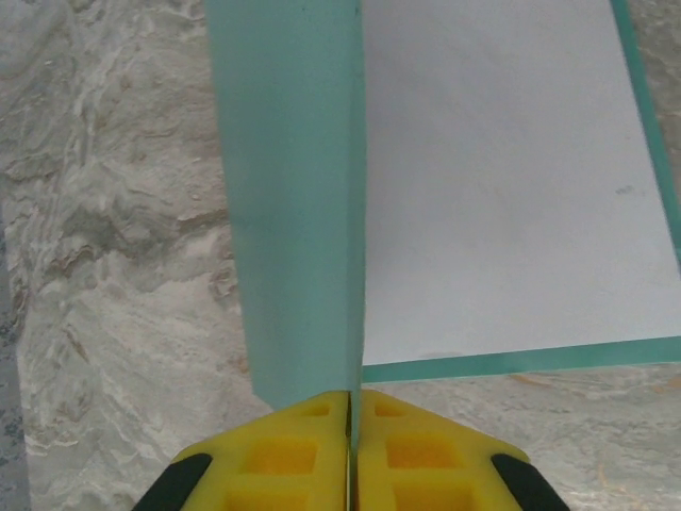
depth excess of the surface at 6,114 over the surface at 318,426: 16 inches
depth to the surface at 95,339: 15 inches
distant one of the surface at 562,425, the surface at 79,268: the surface at 79,268
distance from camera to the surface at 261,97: 12 inches
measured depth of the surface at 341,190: 10 inches
